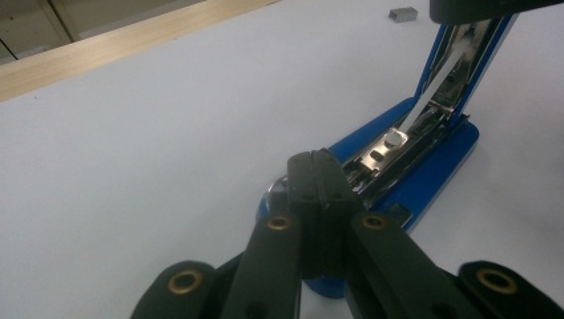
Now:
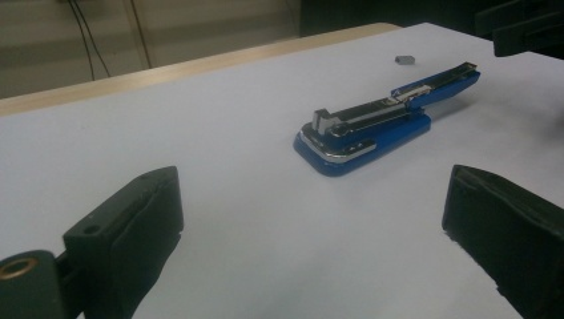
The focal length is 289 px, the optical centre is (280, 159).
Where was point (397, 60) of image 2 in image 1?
[392, 15]
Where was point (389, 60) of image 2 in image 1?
[381, 16]
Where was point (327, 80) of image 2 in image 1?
[299, 62]
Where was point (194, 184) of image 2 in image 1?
out of view
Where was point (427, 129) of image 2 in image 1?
[474, 148]
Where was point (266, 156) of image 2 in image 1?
[211, 258]
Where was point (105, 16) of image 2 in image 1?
out of view
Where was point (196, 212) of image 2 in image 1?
out of view
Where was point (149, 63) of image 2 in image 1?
[66, 27]
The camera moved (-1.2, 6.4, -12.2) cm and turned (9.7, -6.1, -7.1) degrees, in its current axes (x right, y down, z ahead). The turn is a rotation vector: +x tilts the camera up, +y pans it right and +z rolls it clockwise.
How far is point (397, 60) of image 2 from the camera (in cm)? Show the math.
Match in image 1: (392, 15)
Lens distortion: small
Without the rotation = (392, 15) rotated by (-9.7, 6.1, 7.1) degrees = (435, 82)
Disparity in x = 435 - 397 = 38 px
Pixels from centre = 435 - 280 = 155 px
Depth = (focal length · move right - pixels from centre · move ahead) / disparity = (289 · (-1.2) - 155 · (-12.2)) / 38 = (-346.8 - (-1891)) / 38 = 1544.2 / 38 = 40.6 cm
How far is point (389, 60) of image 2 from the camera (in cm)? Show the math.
Match in image 1: (381, 16)
Lens distortion: small
Without the rotation = (381, 16) rotated by (-9.7, 6.1, 7.1) degrees = (423, 82)
Disparity in x = 423 - 389 = 34 px
Pixels from centre = 423 - 280 = 143 px
Depth = (focal length · move right - pixels from centre · move ahead) / disparity = (289 · (-1.2) - 143 · (-12.2)) / 34 = (-346.8 - (-1744.6)) / 34 = 1397.8 / 34 = 41.1 cm
